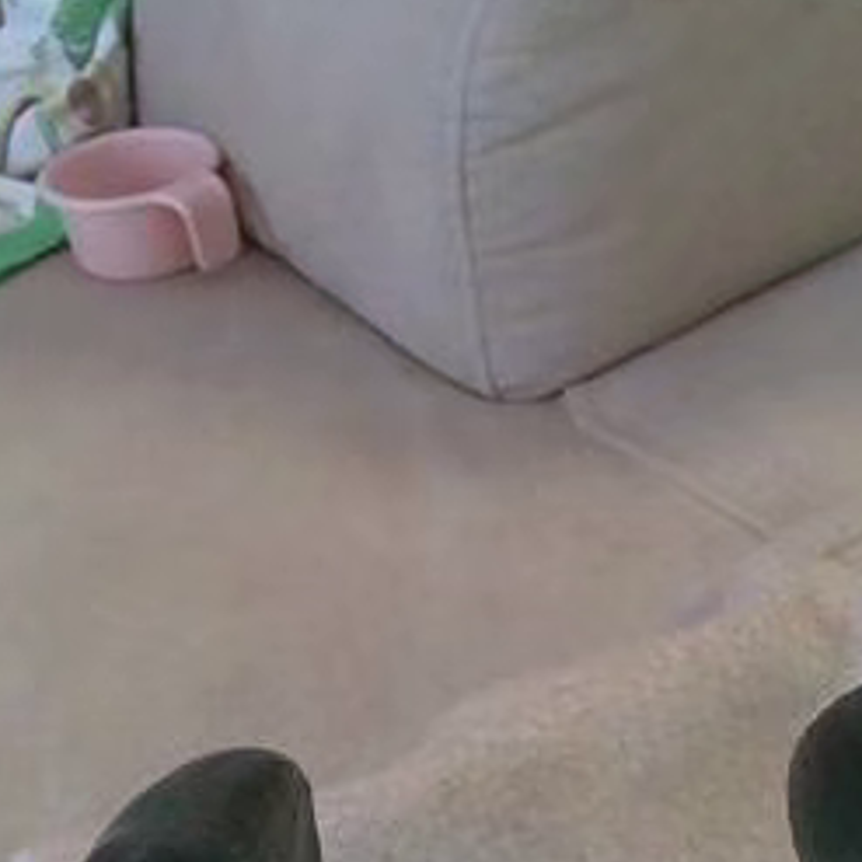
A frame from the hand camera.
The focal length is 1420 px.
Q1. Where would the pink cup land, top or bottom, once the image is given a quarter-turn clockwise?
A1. top

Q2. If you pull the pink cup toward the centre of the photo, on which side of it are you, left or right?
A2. right

